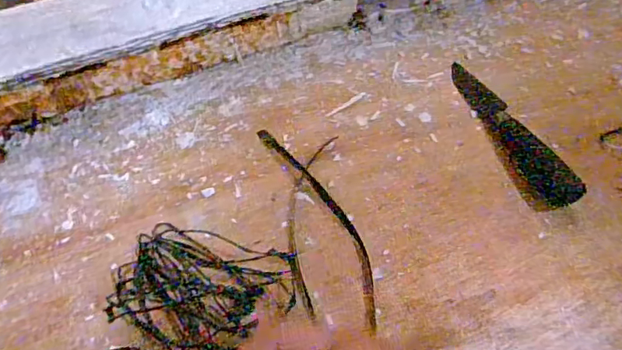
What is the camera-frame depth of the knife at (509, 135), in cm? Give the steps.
Edge pixels: (450, 69), (580, 199)
Actual size across the line of sight: about 18.1 cm
Apparent size = sqrt((580 - 450)^2 + (199 - 69)^2) = 184 px
Focal length: about 500 px
Distance = focal length * actual size / apparent size = 500 * 18.1 / 184 = 49.2 cm
